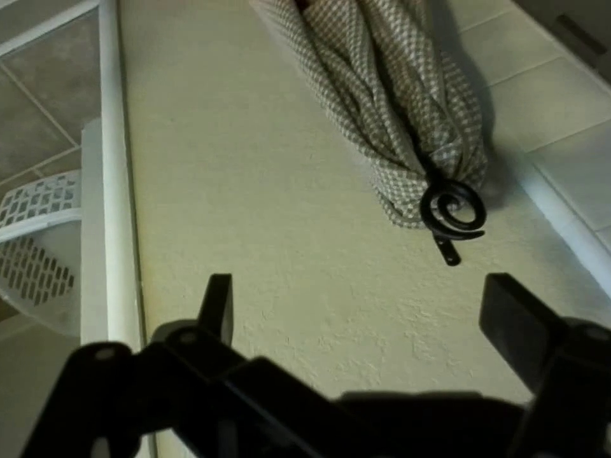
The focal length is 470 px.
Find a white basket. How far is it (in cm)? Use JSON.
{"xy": [34, 219], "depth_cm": 120.4}
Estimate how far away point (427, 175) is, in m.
0.446
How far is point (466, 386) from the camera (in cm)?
41.1
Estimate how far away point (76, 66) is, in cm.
113.8
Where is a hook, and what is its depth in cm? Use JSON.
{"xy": [456, 213], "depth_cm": 45.7}
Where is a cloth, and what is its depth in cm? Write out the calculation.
Pixel: (371, 95)
Opposite edges: (329, 118), (437, 48)
Size in pixels = √((437 − 329)² + (118 − 48)²) = 129 px
Physical size ≈ 13.4 cm
Distance = focal length × physical size ÷ size in pixels = 470 × 13.4 ÷ 129 = 48.8 cm
